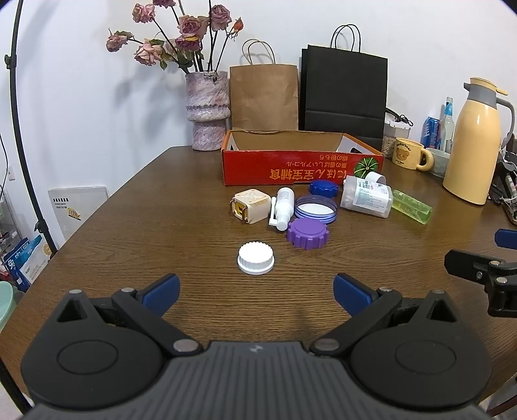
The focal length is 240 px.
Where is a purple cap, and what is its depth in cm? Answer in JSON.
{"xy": [307, 234], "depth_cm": 29.4}
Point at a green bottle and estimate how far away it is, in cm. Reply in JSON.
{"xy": [406, 204], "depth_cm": 36.1}
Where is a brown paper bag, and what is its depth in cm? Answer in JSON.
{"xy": [262, 91], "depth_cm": 66.2}
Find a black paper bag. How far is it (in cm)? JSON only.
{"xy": [343, 86], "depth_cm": 59.9}
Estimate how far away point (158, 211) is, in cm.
38.2
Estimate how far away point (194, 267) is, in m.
0.27
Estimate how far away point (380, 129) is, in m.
0.65
